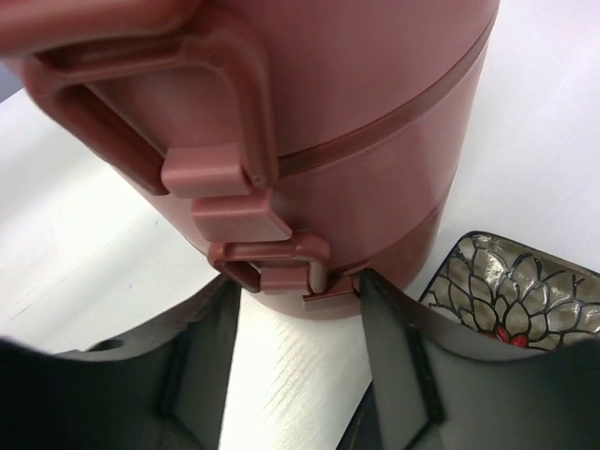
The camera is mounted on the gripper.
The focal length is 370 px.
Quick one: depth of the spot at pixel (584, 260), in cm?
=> The spot at pixel (584, 260) sits 21.4 centimeters from the camera.
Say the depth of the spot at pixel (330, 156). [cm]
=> In this image, the depth of the spot at pixel (330, 156) is roughly 8.6 centimeters.
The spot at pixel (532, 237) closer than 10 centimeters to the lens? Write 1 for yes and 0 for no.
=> 0
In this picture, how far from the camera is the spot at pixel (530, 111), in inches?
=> The camera sees the spot at pixel (530, 111) at a depth of 10.7 inches.
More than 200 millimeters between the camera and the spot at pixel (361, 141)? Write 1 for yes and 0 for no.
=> 0
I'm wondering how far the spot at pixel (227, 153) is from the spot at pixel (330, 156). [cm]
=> The vector from the spot at pixel (330, 156) to the spot at pixel (227, 153) has a length of 2.4 centimeters.
